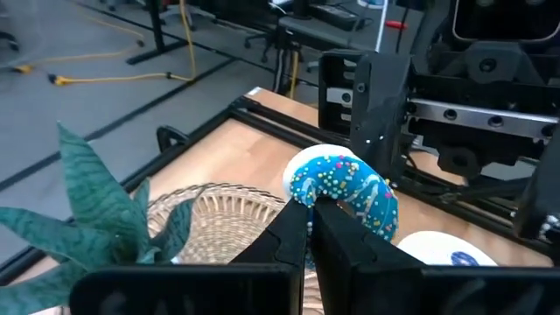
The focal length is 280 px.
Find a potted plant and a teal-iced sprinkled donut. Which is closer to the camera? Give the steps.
Potted plant: pixel (106, 240), depth ≈ 26.4 cm
Teal-iced sprinkled donut: pixel (335, 176), depth ≈ 9.9 cm
Depths: 9.9 < 26.4
Closer to the camera: teal-iced sprinkled donut
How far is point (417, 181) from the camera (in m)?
0.595
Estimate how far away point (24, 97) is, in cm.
221.0
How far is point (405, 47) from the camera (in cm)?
83.5
